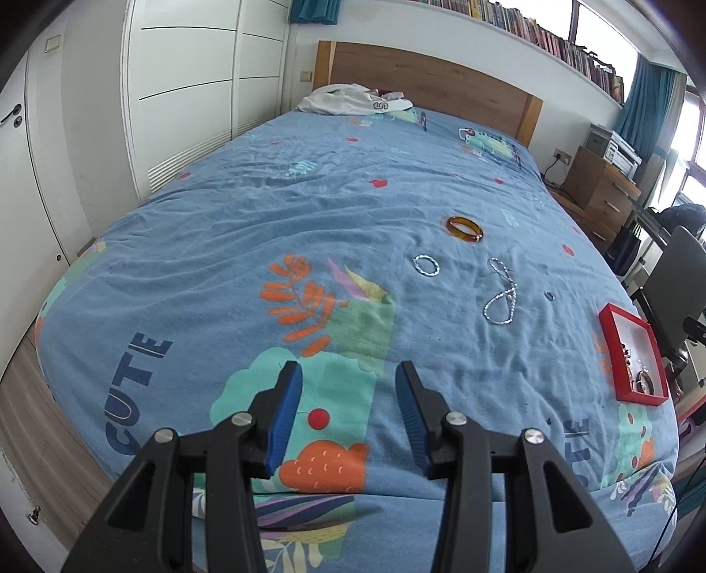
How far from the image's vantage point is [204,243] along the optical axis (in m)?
0.38

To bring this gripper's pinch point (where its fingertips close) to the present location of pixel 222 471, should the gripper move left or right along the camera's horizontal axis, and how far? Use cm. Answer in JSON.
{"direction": "left", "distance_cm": 3.2}

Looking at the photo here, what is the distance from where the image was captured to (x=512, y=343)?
31.6 centimetres

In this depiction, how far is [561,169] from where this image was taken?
1445 mm

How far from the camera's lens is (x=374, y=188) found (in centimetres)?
53.0

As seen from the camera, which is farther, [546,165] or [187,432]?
[546,165]

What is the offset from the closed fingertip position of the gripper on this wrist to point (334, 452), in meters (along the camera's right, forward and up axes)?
(-0.013, 0.082, -0.103)

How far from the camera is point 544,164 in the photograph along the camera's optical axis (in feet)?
4.83

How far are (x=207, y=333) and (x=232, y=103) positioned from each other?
140.9 centimetres

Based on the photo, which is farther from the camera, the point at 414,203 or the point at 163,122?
the point at 163,122

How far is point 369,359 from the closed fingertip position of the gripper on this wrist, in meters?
0.16

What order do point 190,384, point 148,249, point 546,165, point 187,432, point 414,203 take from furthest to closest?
point 546,165 → point 414,203 → point 148,249 → point 190,384 → point 187,432

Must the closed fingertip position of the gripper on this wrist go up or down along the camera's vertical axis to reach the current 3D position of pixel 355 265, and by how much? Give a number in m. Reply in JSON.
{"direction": "up", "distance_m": 0.078}

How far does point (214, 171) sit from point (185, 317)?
1.522ft

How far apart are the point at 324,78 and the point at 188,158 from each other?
1.12 meters

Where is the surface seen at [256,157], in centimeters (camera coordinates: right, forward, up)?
(-24.8, 62.5, 37.4)

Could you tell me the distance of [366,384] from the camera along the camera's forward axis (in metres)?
0.26

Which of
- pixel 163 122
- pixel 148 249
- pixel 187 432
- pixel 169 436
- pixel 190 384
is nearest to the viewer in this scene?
pixel 169 436

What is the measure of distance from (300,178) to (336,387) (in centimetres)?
44.9

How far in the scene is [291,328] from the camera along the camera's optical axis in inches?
11.66

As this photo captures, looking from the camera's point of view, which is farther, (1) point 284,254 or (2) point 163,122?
(2) point 163,122

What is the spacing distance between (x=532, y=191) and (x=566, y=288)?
0.68m

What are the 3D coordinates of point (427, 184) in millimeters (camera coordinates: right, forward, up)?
(190, 606, 275)

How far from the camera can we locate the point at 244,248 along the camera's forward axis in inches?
14.61

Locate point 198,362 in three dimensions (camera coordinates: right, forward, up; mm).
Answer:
(-160, 250, -69)

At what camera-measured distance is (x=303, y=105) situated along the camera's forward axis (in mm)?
1169

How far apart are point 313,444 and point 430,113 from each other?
162.8cm
